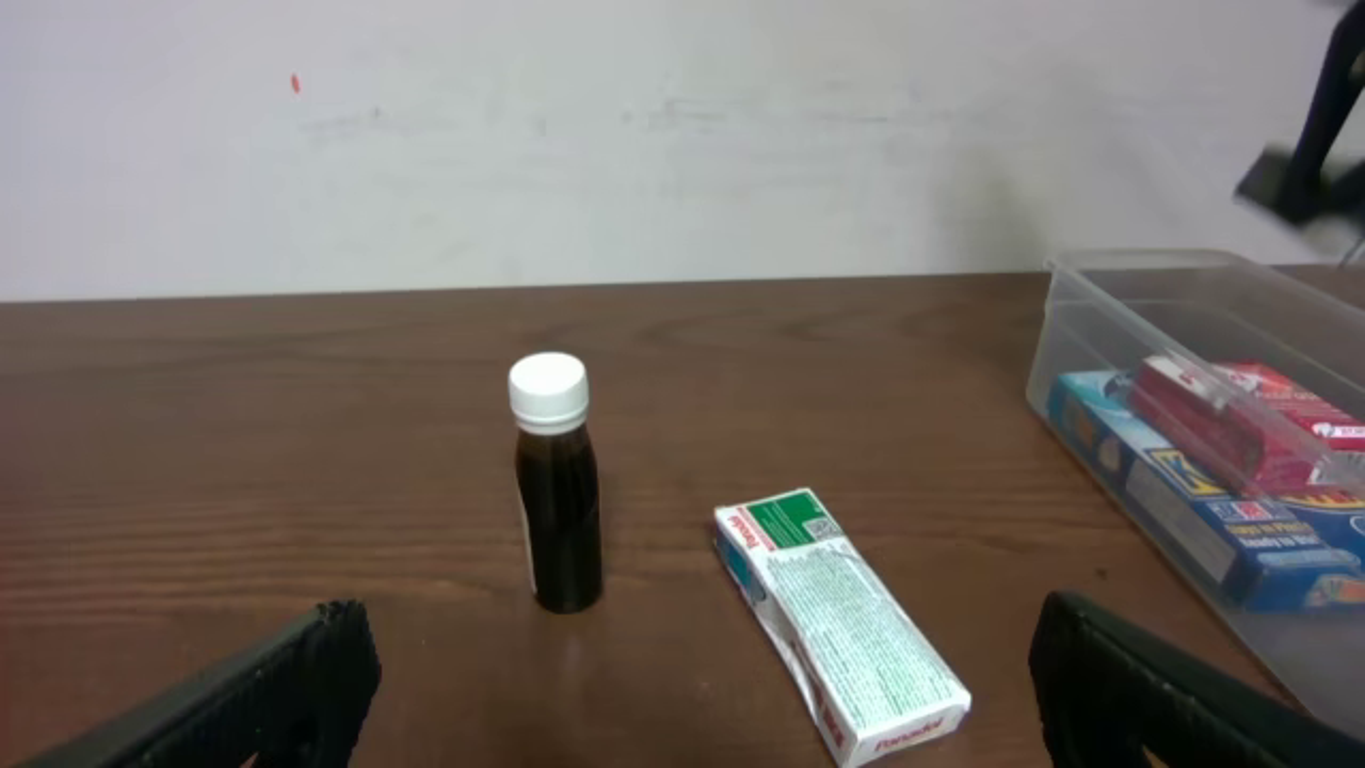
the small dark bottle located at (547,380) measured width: 3.0 cm
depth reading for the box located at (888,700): 24.1 cm
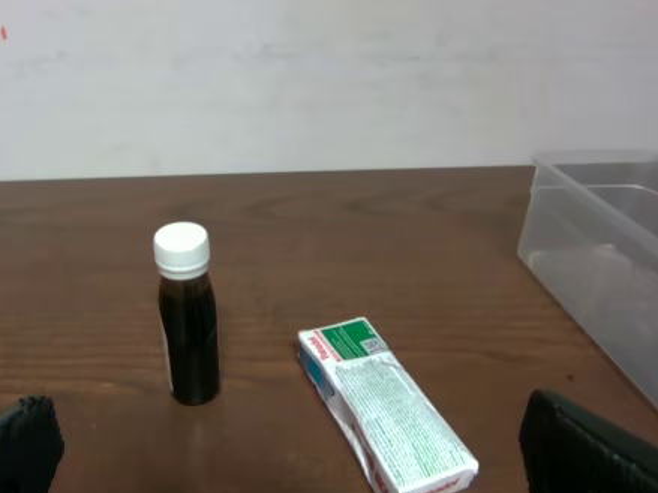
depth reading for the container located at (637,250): 31.0 cm
